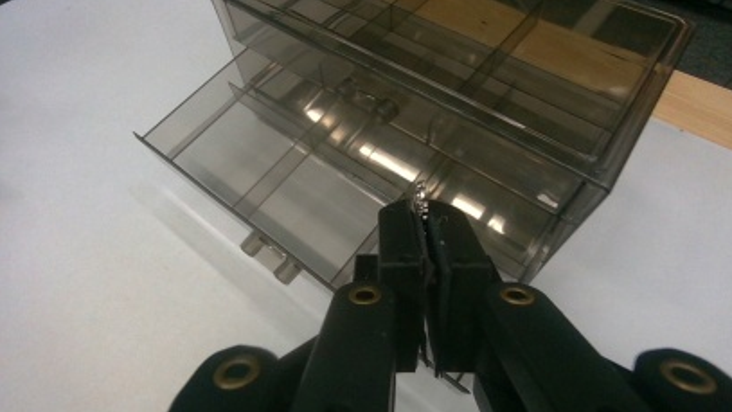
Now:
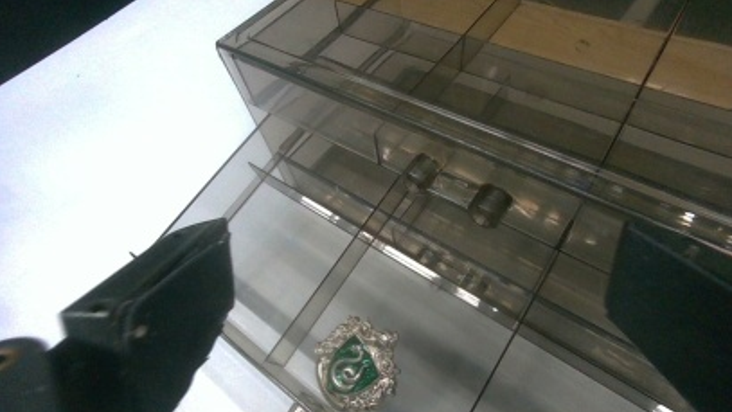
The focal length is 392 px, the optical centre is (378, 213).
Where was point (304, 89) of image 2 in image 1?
[275, 28]
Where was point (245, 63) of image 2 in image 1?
[233, 7]
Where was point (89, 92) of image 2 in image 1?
[80, 25]
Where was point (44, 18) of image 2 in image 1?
out of view
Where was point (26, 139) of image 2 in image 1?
[21, 58]
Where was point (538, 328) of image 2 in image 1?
hidden
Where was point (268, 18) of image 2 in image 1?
out of view
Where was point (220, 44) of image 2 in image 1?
out of view
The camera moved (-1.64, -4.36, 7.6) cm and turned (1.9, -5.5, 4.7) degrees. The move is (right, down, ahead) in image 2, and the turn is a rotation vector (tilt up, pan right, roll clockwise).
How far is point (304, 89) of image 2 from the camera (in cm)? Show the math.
Match in image 1: (275, 28)
Lens distortion: small
Corrected for the turn = (275, 28) rotated by (-1.9, 5.5, -4.7) degrees = (302, 55)
Disparity in y = 55 - 89 = -34 px
Pixels from centre = 55 - 213 = -158 px
Depth = (focal length * move down - pixels from centre * move ahead) / disparity = (392 * (-4.36) - (-158) * 7.6) / (-34) = (-1709.12 - (-1200.8)) / (-34) = -508.32 / (-34) = 15.0 cm
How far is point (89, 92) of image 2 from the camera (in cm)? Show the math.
Match in image 1: (80, 25)
Lens distortion: small
Corrected for the turn = (80, 25) rotated by (-1.9, 5.5, -4.7) degrees = (127, 74)
Disparity in x = 127 - 89 = 38 px
Pixels from centre = 127 - 378 = -251 px
Depth = (focal length * move right - pixels from centre * move ahead) / disparity = (392 * (-1.64) - (-251) * 7.6) / 38 = (-642.88 - (-1907.6)) / 38 = 1264.72 / 38 = 33.3 cm
